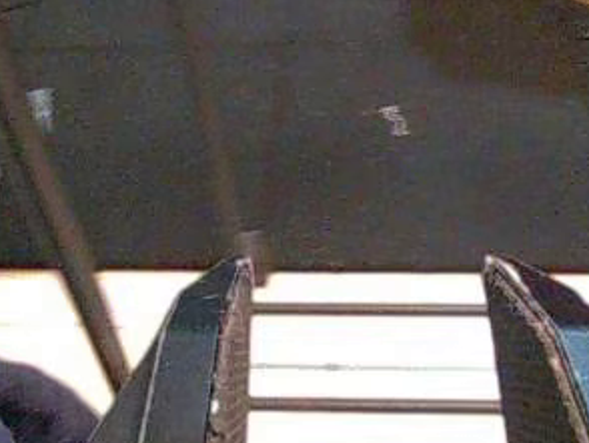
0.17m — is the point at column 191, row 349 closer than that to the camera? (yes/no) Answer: Yes.
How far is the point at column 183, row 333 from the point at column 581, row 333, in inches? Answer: ~1.7in.
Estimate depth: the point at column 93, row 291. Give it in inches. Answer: ~15.5in.
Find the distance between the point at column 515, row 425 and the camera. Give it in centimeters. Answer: ~9.3cm.
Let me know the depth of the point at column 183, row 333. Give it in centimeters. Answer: ~9.0cm.
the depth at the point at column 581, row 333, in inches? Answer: ~3.4in.
